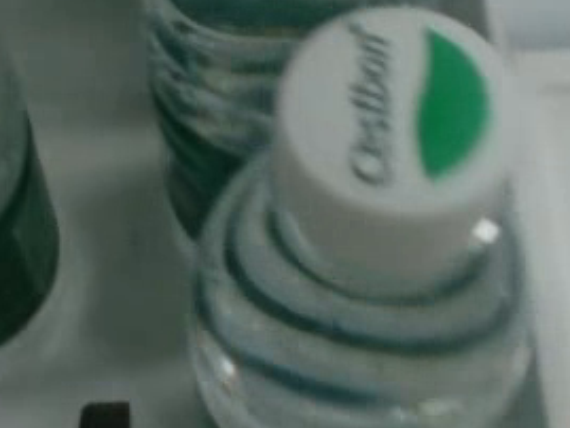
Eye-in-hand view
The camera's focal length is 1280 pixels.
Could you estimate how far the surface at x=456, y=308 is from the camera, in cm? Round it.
Roughly 20 cm from the viewpoint.
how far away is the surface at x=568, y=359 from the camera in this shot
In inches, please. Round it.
That's 11 in.
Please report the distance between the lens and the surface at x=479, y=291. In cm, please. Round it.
Somewhere near 21 cm.
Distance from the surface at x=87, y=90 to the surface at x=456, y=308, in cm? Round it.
Somewhere around 20 cm.
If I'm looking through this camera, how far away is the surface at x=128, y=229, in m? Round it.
Around 0.36 m.
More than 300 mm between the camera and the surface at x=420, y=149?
No.
